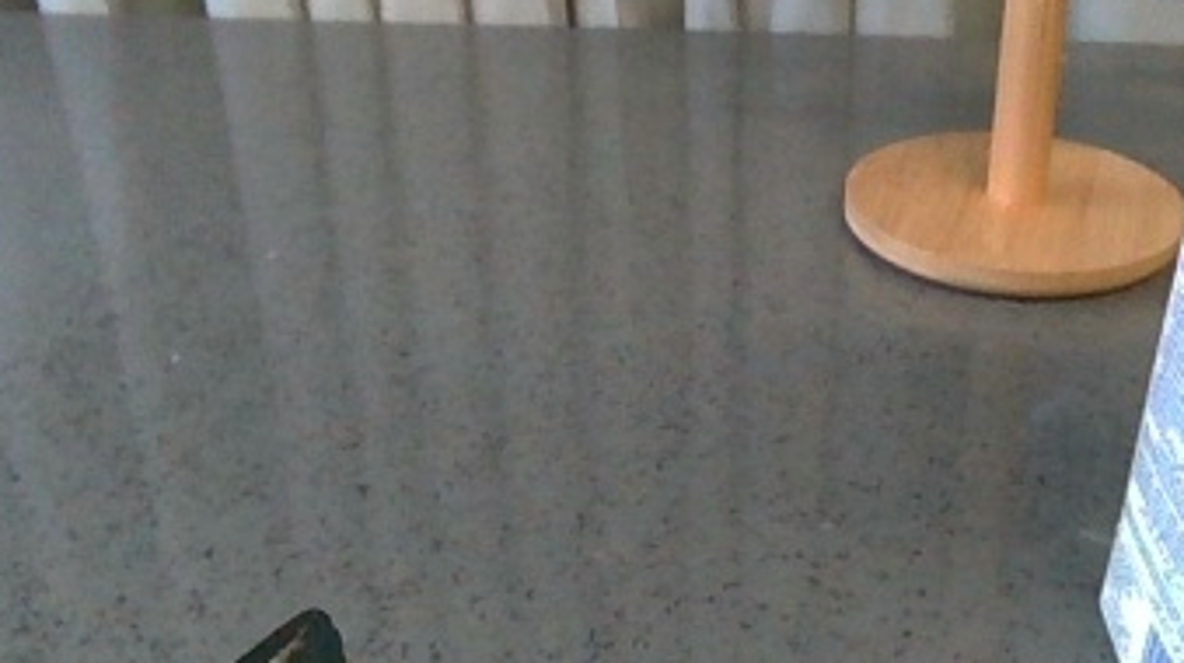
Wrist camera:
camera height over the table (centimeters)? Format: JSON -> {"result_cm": 22.2}
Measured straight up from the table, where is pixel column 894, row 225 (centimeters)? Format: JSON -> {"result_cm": 1.6}
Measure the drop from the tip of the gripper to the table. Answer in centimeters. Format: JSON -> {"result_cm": 15.4}
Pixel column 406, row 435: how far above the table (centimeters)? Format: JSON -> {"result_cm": 0.0}
